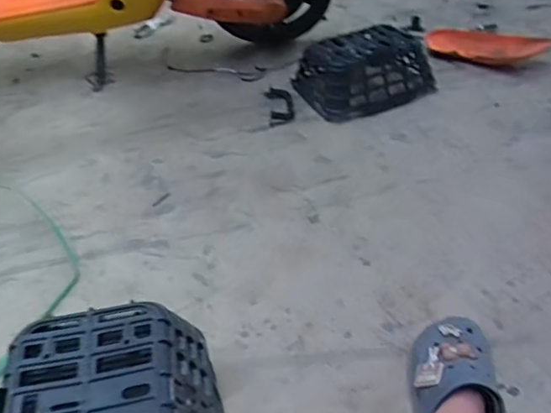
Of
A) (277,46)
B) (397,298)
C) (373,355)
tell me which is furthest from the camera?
(277,46)

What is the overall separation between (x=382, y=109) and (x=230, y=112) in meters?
0.402

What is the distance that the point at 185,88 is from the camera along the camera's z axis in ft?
4.875

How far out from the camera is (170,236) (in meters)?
1.059

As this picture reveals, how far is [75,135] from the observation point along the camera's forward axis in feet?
4.519

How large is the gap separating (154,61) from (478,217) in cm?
109.0

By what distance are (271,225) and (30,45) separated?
1.379 metres

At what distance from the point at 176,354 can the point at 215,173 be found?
24.43 inches

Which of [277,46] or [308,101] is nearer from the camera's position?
[308,101]

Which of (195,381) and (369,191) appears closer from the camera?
(195,381)

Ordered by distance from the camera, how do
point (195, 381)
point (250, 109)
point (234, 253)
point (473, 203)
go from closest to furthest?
point (195, 381) → point (234, 253) → point (473, 203) → point (250, 109)

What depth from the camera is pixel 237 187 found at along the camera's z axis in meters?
1.153

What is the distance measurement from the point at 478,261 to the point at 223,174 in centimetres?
56.7

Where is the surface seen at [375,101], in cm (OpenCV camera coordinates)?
(26.2, -27.5, 137.3)

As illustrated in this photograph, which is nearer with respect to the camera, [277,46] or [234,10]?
[234,10]

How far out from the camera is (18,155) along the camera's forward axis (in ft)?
4.369

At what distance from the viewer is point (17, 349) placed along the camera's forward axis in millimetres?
614

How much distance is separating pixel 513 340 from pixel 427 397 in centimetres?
21.8

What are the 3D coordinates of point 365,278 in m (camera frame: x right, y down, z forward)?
(0.163, 0.130, 0.946)

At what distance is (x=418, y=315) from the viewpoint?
2.914ft

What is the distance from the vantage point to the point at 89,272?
0.977m

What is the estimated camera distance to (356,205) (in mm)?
1099

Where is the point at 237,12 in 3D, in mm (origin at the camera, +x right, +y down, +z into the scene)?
(-108, -548, 1455)
